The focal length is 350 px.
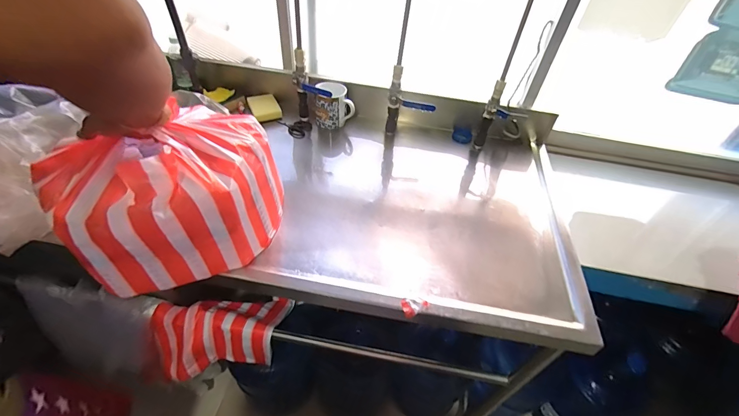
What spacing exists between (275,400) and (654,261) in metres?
1.52

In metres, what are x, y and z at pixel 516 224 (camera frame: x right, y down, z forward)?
(0.331, 0.037, 0.795)

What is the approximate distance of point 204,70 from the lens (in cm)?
102.9

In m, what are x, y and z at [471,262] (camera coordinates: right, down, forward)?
(0.212, 0.113, 0.731)

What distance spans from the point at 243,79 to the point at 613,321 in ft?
4.68

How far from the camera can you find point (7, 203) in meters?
0.71

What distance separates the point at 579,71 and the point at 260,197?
99.0cm

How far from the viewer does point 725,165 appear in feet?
3.44

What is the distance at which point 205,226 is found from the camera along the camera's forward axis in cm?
55.6

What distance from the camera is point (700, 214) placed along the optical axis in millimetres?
1190

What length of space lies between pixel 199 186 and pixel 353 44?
2.612ft

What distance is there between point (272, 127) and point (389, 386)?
0.98 m

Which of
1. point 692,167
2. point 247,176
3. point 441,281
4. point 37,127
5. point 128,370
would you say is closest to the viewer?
point 247,176

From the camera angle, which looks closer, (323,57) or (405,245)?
(405,245)

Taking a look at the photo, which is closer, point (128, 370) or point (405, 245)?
point (405, 245)

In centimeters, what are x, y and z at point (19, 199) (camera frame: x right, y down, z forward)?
(-71.8, -1.8, 72.7)

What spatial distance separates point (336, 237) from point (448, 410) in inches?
37.75

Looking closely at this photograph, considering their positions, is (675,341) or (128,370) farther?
(675,341)

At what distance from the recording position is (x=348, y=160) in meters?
1.09

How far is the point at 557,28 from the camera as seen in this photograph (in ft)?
2.80

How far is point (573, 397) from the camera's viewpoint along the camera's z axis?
44.55 inches

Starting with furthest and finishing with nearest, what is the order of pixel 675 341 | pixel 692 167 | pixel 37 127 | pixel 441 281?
pixel 675 341
pixel 692 167
pixel 37 127
pixel 441 281

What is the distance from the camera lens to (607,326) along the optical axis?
114.3 centimetres
